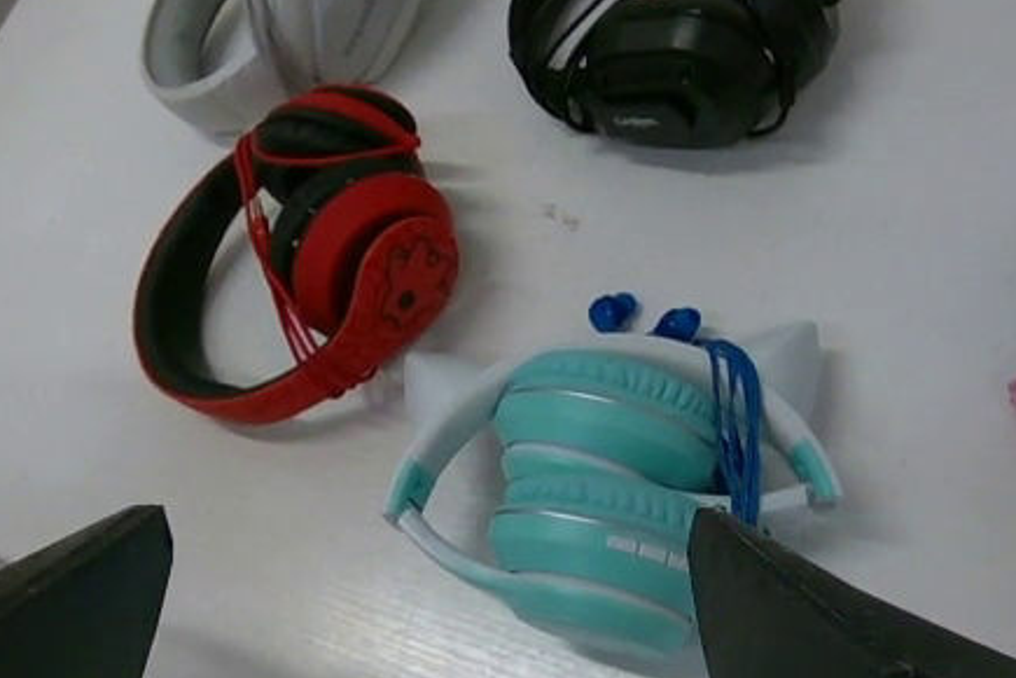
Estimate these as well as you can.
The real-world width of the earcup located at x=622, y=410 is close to 3.8 centimeters.
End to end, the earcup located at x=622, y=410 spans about 8.3 centimeters.
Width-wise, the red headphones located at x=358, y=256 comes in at 17.0 centimeters.
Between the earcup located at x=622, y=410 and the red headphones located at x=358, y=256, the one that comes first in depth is the earcup.
